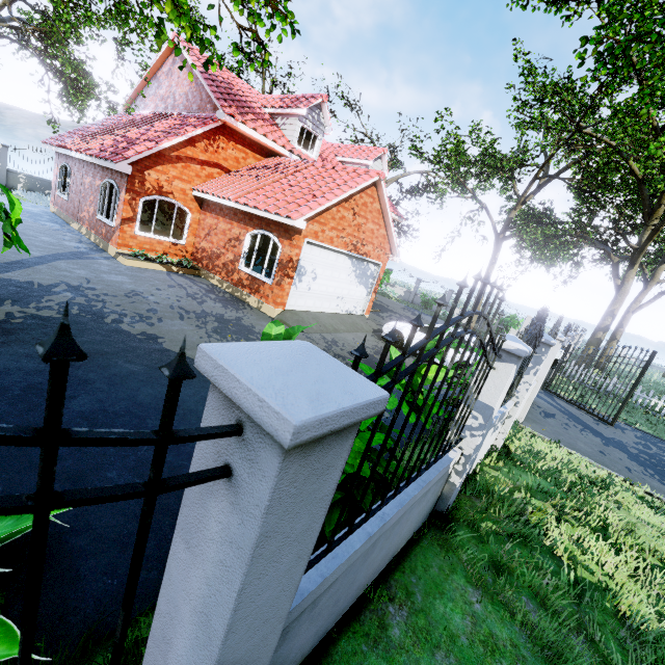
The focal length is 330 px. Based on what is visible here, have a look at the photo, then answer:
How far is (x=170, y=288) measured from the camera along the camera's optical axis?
1101 cm

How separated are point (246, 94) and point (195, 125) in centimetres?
563

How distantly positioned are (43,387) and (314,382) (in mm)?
5284

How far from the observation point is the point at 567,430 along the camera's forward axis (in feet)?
32.3

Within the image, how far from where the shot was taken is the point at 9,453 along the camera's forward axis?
336 centimetres

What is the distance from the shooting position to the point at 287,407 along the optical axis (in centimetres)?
77

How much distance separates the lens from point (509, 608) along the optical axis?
3.11 m

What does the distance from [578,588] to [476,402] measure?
6.90 ft

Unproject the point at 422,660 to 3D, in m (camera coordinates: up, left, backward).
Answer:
(-2.44, -0.67, -2.47)

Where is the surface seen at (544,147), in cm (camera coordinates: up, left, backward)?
(1010, -1157, -1811)

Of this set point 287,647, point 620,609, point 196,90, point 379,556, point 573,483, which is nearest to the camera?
point 287,647

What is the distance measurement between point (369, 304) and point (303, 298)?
4.41 m

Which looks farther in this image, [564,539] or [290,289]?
[290,289]

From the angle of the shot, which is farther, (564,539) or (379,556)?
(564,539)

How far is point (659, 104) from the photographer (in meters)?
11.0

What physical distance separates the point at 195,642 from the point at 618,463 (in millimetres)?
11067

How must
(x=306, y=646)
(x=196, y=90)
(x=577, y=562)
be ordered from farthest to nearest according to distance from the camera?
(x=196, y=90)
(x=577, y=562)
(x=306, y=646)

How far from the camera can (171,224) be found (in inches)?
536

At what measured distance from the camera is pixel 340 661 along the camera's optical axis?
7.56 ft

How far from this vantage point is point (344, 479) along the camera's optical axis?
2963 mm

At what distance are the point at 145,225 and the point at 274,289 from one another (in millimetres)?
6098

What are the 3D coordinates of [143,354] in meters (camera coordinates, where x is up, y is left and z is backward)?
(-0.41, 3.49, -6.16)

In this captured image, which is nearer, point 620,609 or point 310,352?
point 310,352
